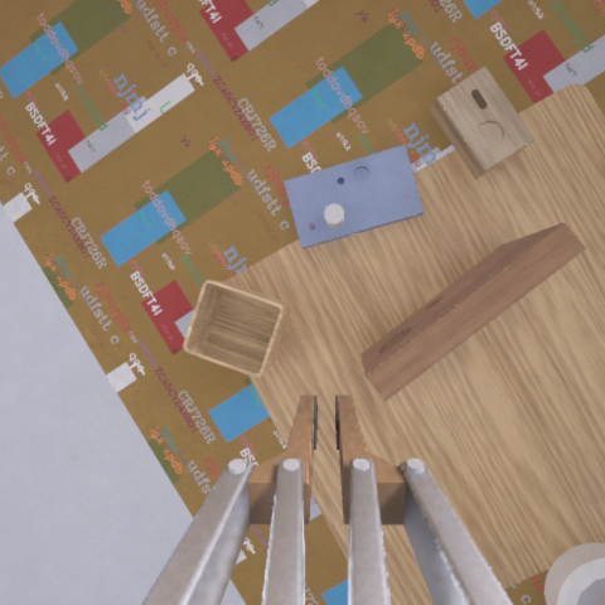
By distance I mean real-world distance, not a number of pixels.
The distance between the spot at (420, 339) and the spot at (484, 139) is 18.8 cm.
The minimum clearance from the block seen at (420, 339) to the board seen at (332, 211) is 6.5 cm.
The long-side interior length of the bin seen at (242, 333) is 6.5 cm.
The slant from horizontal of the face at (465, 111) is 0°.
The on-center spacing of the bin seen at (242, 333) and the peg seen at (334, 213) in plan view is 12.7 cm.
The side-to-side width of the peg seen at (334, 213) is 1.7 cm.
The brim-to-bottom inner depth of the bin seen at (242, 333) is 4.3 cm.
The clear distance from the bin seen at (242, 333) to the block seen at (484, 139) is 20.1 cm.
